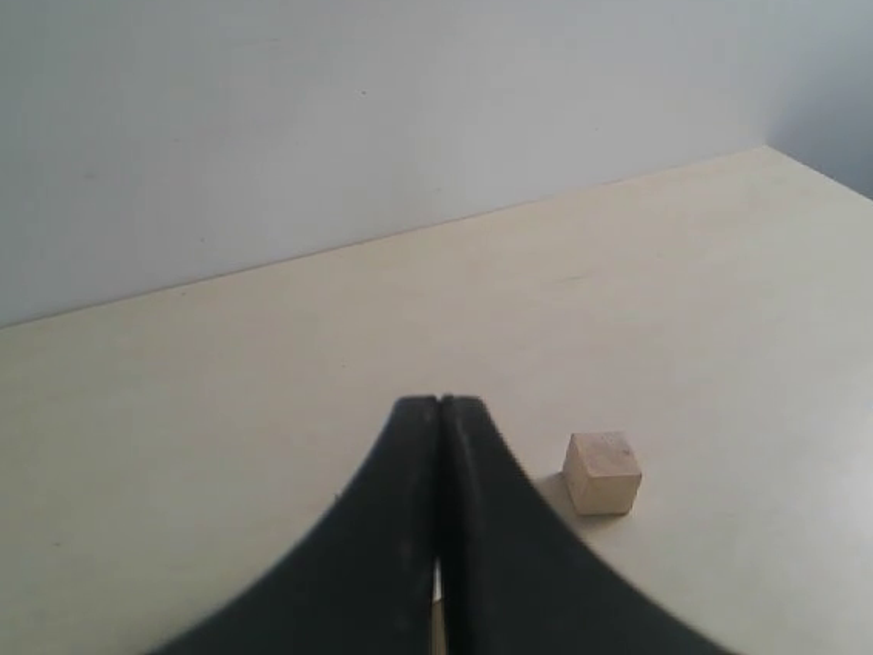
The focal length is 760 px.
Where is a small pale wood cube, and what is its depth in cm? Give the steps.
Location: (603, 476)
Edges: (602, 433), (602, 513)
Apparent span = 513 - 433 = 80 px
Physical span ~ 5.4 cm
Depth = focal length * physical span / apparent span = 760 * 5.4 / 80 = 51.3 cm
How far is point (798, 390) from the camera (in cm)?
64.6
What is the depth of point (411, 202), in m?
0.776
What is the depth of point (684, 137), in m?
0.944
